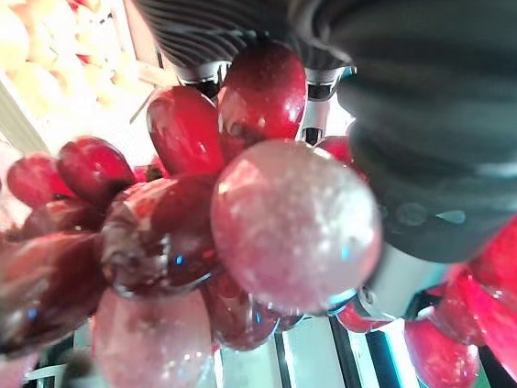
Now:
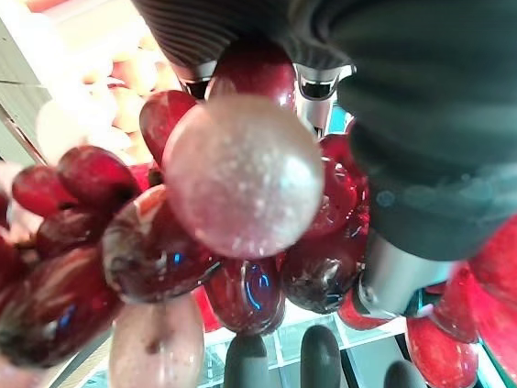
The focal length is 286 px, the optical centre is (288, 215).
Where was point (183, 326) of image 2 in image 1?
moved
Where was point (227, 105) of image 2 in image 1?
moved
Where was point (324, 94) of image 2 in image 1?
on the gripper
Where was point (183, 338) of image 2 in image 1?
moved
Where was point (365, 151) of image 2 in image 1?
on the gripper
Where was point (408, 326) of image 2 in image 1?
on the gripper
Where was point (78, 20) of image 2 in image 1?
out of view
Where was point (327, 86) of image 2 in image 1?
on the gripper
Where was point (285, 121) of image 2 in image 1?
moved
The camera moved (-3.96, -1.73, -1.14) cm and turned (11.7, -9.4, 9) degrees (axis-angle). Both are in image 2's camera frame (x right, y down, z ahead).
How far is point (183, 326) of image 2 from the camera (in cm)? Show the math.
In image 1: it moved, so can't triangulate
Estimated depth ~ 8.0 cm
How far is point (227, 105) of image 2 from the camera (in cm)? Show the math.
In image 1: it moved, so can't triangulate
Estimated depth ~ 6.5 cm
